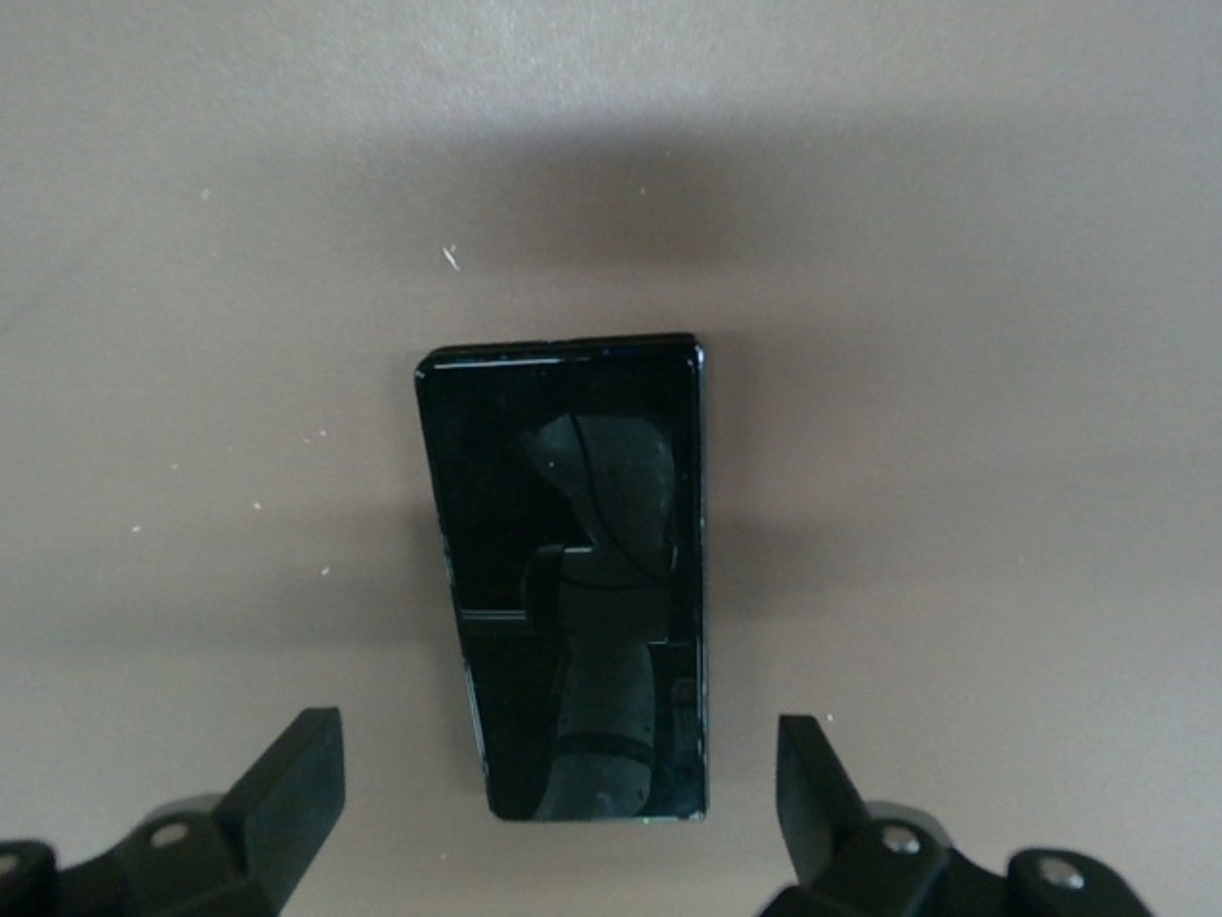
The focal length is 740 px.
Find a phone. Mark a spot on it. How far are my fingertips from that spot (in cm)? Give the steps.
Where the fingertips would meet: at (567, 730), depth ~ 16.4 cm
Phone: at (566, 444), depth ~ 18.8 cm
Forward = object depth - fingertip depth = 18.8 - 16.4 = 2.4 cm
Right of the fingertips ~ -0.2 cm
Down from the fingertips ~ -6.4 cm
Total distance = sqrt(forward**2 + right**2 + down**2) = sqrt(2.4**2 + (-0.2)**2 + (-6.4)**2) = 6.8 cm
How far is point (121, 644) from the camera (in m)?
0.226
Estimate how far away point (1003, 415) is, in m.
0.194
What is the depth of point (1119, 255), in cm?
17.7
